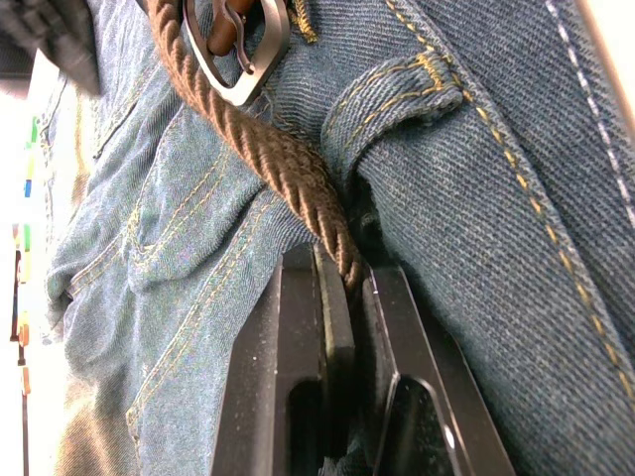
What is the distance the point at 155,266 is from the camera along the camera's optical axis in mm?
154

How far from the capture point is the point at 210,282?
130 mm

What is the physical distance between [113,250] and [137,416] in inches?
3.30

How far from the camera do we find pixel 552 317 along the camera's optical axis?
63mm

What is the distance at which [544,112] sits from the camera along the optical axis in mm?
67

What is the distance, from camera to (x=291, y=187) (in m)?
0.079

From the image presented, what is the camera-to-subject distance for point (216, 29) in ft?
0.360

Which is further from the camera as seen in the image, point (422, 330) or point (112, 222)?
point (112, 222)

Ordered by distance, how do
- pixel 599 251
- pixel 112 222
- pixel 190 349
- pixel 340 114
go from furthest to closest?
pixel 112 222
pixel 190 349
pixel 340 114
pixel 599 251

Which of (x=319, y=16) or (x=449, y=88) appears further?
(x=319, y=16)

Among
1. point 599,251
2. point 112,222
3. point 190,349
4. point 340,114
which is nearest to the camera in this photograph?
point 599,251

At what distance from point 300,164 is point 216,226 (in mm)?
53

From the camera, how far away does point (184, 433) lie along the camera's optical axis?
143 millimetres

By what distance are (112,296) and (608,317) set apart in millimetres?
214

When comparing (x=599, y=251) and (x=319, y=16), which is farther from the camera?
(x=319, y=16)

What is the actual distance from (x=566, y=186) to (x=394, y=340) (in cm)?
3.9

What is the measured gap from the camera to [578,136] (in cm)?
6.4

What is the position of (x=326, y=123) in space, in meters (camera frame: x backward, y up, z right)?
(-0.090, 0.026, 0.002)

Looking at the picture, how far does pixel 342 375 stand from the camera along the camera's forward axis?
6.4 centimetres

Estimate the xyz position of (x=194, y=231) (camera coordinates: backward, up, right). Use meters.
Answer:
(-0.136, 0.002, -0.042)

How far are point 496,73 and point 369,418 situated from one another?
0.215ft

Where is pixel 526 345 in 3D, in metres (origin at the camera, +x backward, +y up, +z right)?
(-0.065, -0.018, 0.035)
